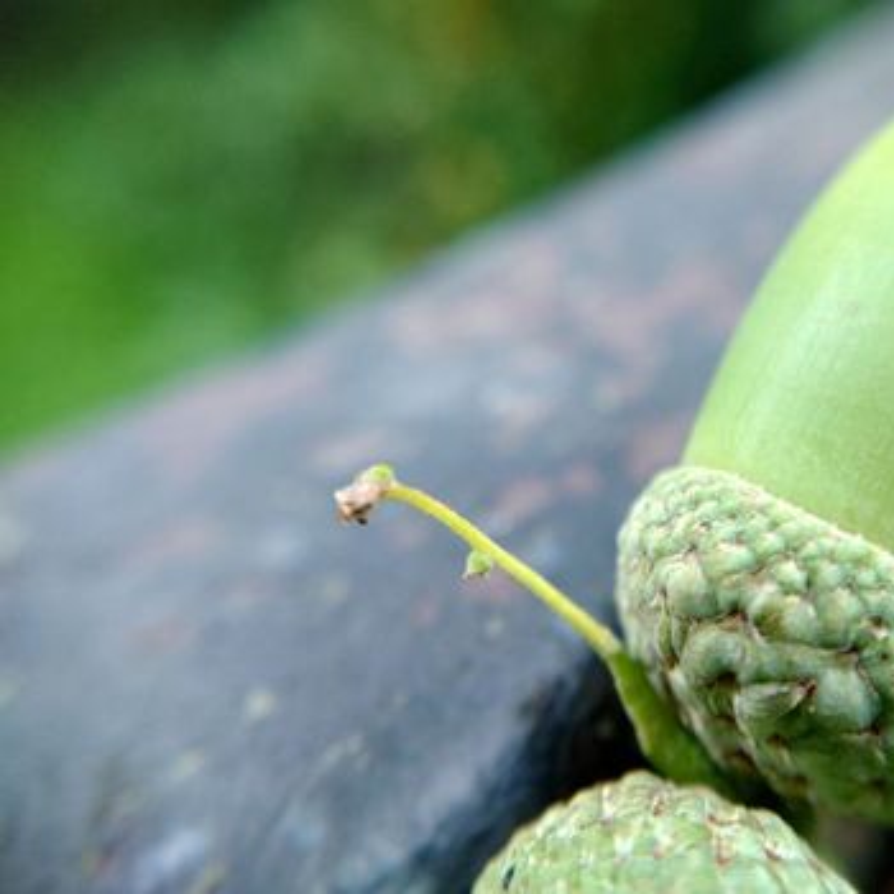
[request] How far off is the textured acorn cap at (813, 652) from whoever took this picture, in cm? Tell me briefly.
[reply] Somewhere near 7.2 centimeters.
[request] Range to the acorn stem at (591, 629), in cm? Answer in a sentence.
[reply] I'd say 7.7 centimeters.
